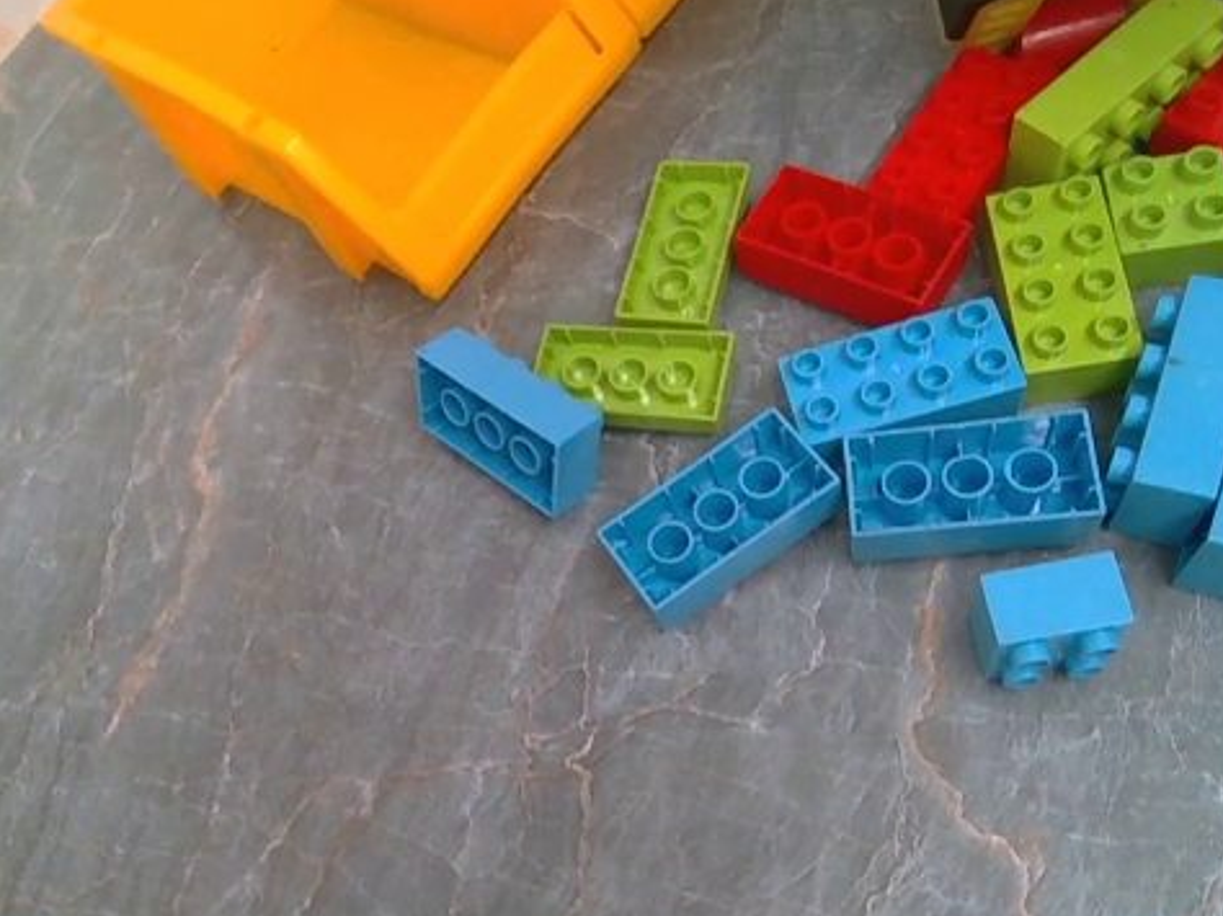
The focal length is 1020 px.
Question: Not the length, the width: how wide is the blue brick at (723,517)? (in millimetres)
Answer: Roughly 35 millimetres.

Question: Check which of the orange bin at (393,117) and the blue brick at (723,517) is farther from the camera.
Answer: the orange bin

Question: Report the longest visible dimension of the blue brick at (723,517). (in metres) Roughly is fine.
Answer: It comes to about 0.06 metres.

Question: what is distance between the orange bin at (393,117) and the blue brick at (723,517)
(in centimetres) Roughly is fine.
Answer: Close to 24 centimetres.

